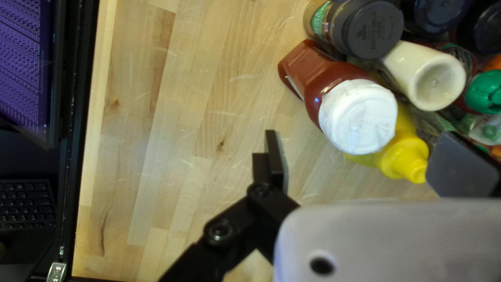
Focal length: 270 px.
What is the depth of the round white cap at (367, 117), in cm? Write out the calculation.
Physical span ≈ 5.3 cm
Edges: (319, 111), (395, 121)
Span in the image = √((395 − 319)² + (121 − 111)²) = 77 px
Depth = focal length × physical span / span in the image = 270 × 5.3 / 77 = 18.6 cm
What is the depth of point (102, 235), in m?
0.413
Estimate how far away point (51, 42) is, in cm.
26.7
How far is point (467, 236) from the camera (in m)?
0.074
